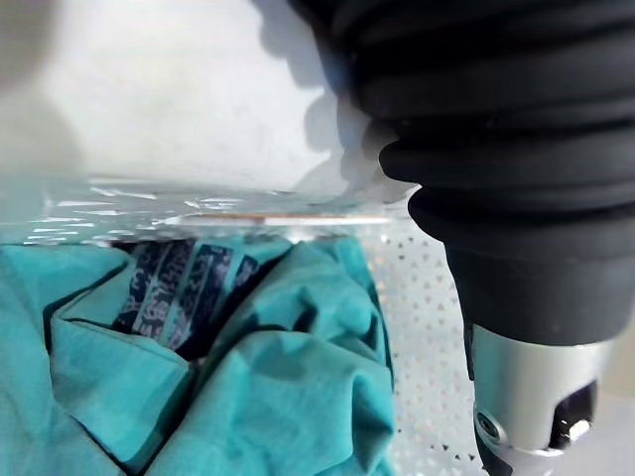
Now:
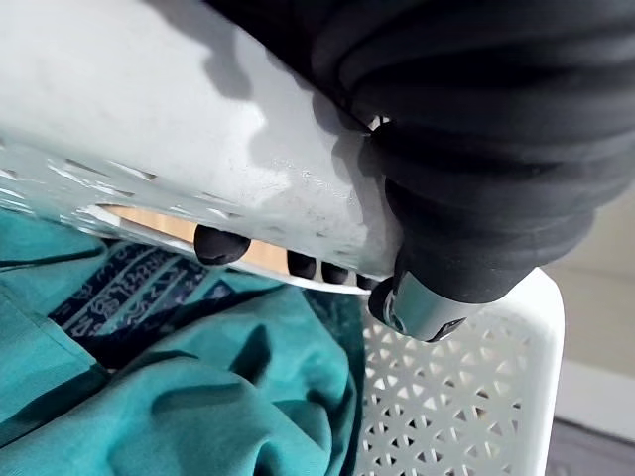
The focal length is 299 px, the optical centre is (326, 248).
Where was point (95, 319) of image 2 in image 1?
moved
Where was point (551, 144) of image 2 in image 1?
on the gripper
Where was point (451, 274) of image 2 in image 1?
on the gripper
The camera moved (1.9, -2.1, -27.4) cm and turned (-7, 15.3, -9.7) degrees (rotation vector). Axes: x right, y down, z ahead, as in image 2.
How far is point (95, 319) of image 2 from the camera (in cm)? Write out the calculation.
Same point in image 1: it moved, so can't triangulate
Depth by eye ≈ 13.2 cm
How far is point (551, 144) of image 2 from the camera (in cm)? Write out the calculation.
Same point in image 1: it moves with the camera, so can't triangulate
Depth by eye ≈ 4.3 cm
